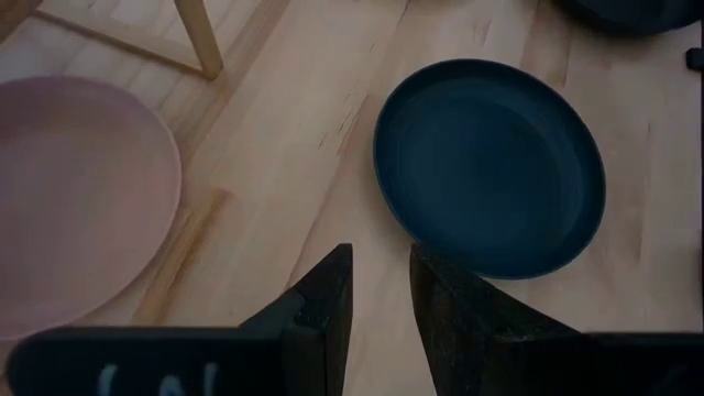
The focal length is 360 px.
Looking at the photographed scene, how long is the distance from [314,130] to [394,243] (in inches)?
4.79

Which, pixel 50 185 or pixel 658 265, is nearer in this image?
pixel 50 185

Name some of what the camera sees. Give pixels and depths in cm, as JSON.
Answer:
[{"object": "dark teal plate", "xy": [490, 166], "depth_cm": 31.4}, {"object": "pink plate", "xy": [76, 198], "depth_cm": 27.0}]

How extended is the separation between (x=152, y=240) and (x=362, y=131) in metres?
0.192

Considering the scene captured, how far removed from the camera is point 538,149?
325mm

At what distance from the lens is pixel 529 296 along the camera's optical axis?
288 mm

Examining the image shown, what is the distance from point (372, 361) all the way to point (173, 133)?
244 mm

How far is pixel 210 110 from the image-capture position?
31.1 centimetres

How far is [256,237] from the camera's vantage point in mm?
279

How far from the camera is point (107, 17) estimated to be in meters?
0.328

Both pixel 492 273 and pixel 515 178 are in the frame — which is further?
pixel 515 178

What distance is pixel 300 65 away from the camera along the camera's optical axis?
338 mm

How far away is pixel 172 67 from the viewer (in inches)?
12.62

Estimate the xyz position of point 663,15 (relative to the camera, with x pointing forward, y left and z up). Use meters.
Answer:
(0.411, -0.360, 0.216)

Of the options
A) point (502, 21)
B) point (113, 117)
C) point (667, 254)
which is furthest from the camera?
point (502, 21)

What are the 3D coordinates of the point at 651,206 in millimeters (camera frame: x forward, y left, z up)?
(332, -280, -4)

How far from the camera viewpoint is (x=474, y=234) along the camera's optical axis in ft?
0.952

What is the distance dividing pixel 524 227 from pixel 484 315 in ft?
0.861
